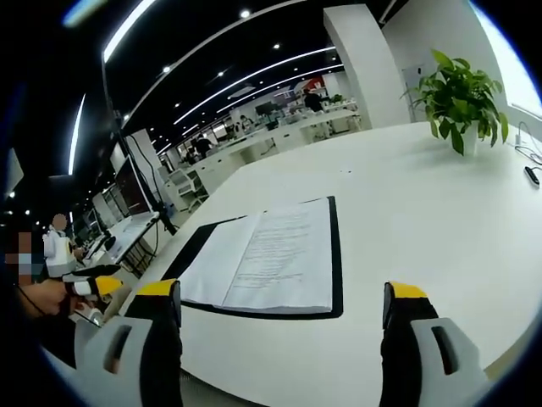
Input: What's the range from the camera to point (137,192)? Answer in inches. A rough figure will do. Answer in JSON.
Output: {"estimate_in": 21}
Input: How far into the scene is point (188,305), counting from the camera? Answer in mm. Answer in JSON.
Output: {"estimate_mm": 305}
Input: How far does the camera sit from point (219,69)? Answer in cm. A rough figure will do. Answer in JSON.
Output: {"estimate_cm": 331}
